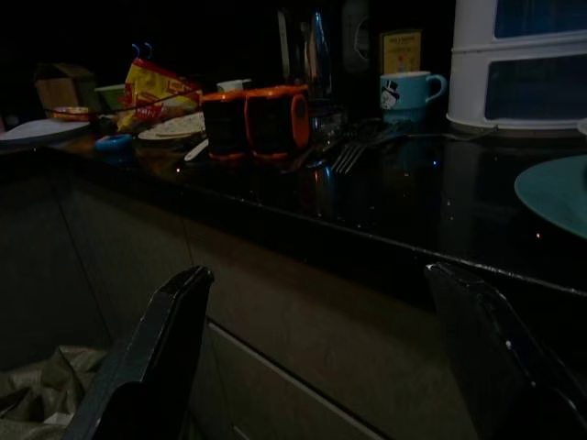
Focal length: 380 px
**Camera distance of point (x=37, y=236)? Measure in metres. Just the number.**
0.894

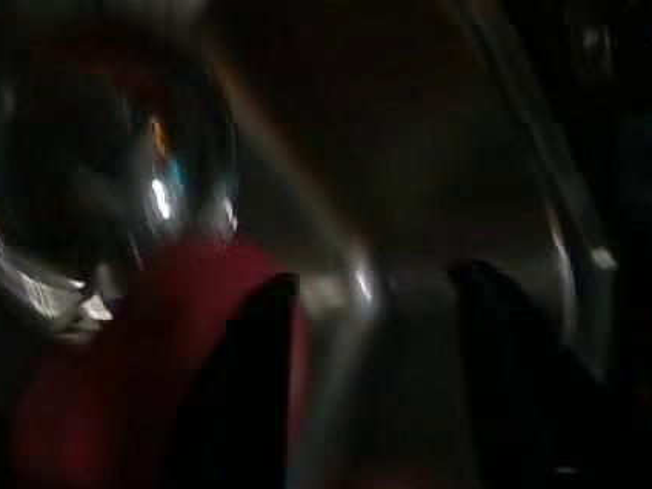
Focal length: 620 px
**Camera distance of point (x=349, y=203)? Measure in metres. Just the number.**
0.429

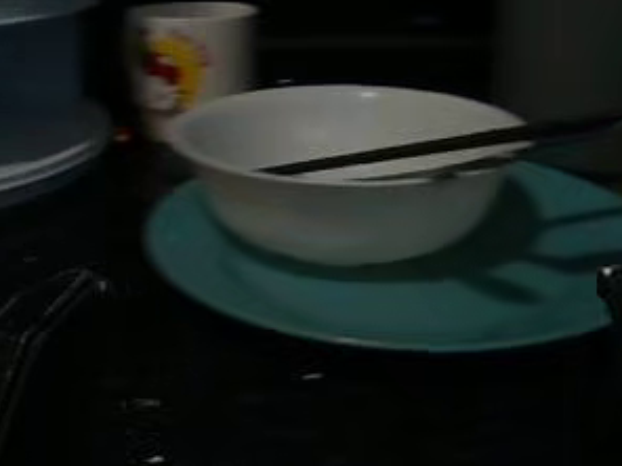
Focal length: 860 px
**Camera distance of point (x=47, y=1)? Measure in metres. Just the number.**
0.428

